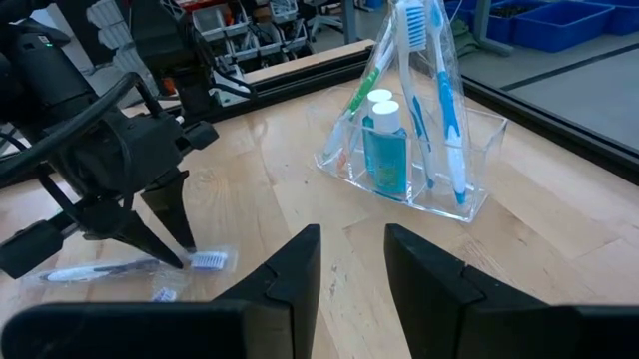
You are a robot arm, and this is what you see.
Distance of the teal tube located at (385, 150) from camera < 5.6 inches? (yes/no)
no
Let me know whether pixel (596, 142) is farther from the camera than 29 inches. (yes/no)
no
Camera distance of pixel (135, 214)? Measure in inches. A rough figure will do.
around 10 inches
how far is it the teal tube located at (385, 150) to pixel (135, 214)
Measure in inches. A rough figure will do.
around 8 inches
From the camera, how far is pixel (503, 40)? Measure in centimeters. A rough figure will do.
around 274 centimeters
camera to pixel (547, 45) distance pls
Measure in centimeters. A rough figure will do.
around 250 centimeters
